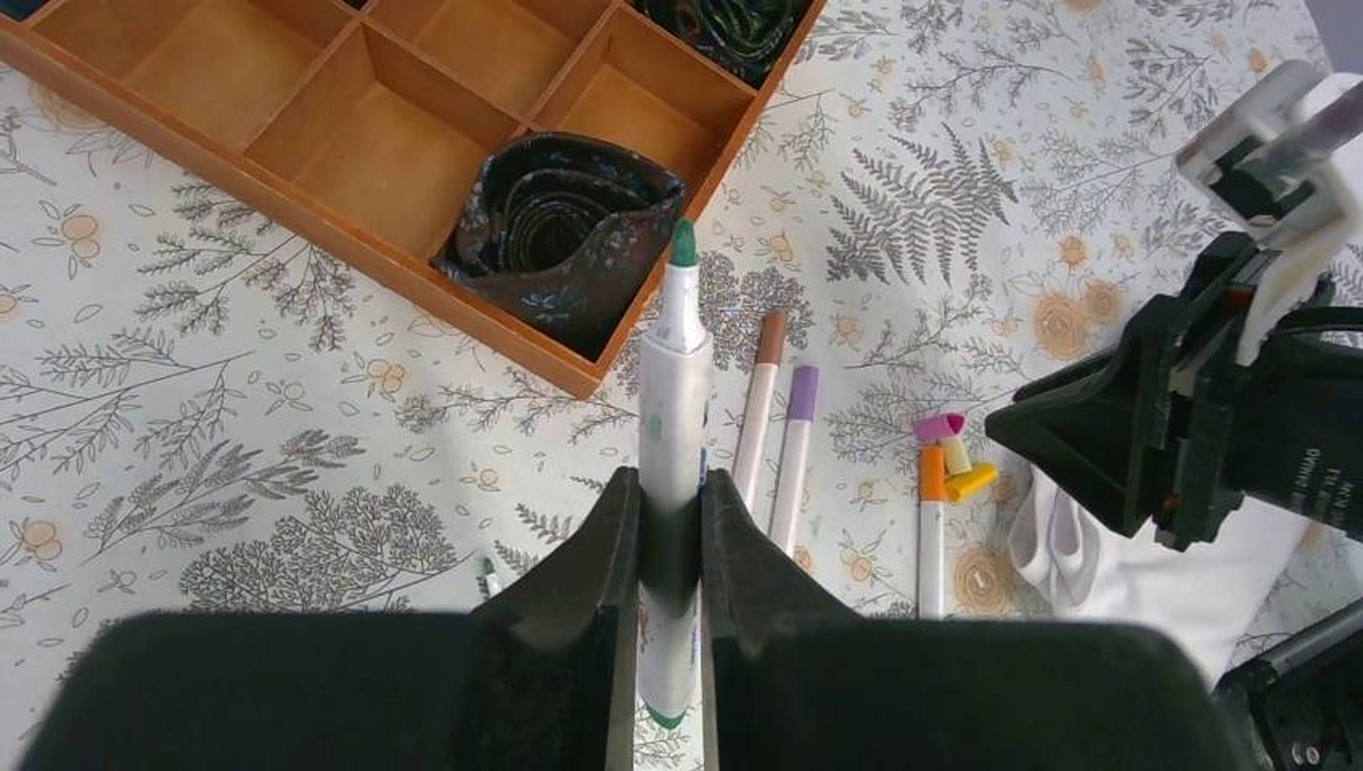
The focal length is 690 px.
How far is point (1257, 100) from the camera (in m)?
0.18
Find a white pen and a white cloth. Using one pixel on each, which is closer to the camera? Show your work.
White pen: pixel (674, 346), depth ≈ 11.1 cm
White cloth: pixel (1190, 593), depth ≈ 39.6 cm
Compare the depths: 11.1 < 39.6
Closer: white pen
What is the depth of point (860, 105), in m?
0.43
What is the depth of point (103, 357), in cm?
29.2
